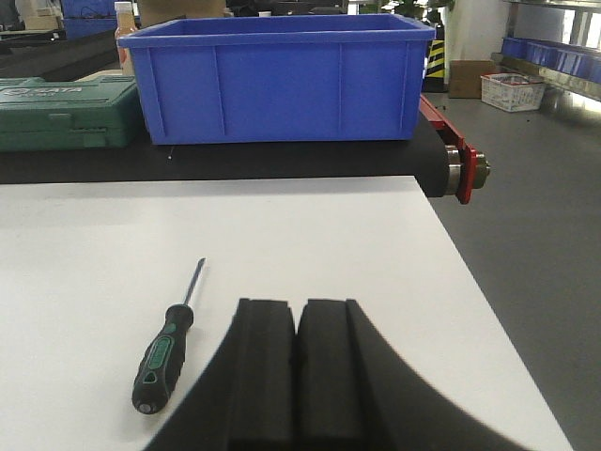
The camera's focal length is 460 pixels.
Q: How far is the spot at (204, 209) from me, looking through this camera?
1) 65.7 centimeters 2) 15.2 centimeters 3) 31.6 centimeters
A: 1) 65.7 centimeters
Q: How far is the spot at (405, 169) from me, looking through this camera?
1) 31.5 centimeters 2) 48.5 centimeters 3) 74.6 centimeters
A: 3) 74.6 centimeters
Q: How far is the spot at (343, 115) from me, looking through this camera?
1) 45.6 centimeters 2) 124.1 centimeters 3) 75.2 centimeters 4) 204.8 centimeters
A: 3) 75.2 centimeters
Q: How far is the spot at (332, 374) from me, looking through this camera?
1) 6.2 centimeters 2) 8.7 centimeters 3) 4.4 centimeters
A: 2) 8.7 centimeters
